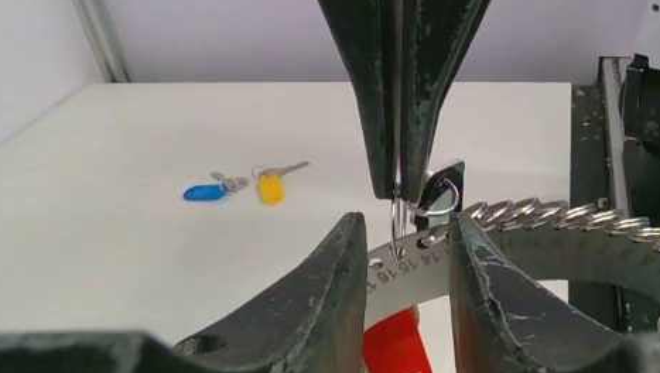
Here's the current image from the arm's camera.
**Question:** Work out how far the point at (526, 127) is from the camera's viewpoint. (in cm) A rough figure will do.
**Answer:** 65 cm

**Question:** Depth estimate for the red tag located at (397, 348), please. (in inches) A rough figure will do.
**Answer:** 8 in

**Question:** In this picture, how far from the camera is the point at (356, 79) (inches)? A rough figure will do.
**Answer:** 6 in

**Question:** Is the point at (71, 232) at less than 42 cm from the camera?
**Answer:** no

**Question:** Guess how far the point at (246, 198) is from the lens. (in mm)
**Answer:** 634 mm

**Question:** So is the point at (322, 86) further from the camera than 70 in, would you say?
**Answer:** no

